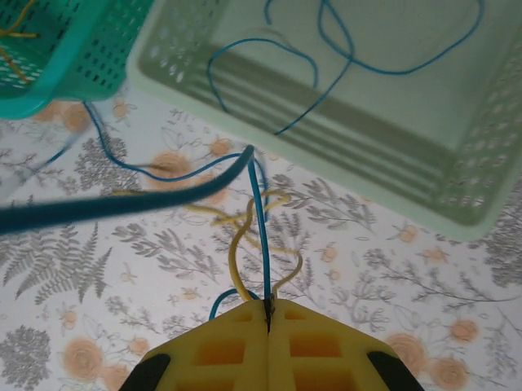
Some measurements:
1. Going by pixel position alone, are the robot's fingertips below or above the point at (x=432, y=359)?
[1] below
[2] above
2
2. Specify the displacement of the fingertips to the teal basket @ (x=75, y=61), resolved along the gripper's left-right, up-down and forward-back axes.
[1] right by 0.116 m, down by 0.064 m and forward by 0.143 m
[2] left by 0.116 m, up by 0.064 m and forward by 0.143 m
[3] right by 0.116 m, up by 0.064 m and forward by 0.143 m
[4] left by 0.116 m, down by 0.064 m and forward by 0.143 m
2
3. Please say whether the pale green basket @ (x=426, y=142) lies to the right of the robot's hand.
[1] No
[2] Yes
2
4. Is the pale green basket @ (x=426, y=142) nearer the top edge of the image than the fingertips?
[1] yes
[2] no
1
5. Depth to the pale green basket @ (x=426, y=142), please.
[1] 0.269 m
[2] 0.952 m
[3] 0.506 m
1
